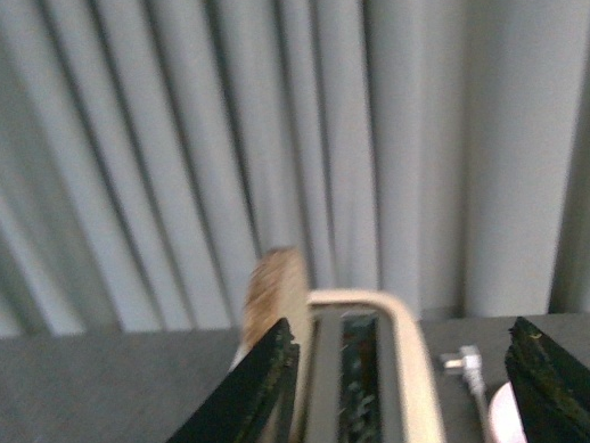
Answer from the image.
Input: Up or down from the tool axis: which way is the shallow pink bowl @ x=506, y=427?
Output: down
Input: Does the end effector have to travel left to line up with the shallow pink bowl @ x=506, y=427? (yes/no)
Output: no
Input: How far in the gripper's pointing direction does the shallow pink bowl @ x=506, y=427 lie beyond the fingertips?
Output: around 17.2 cm
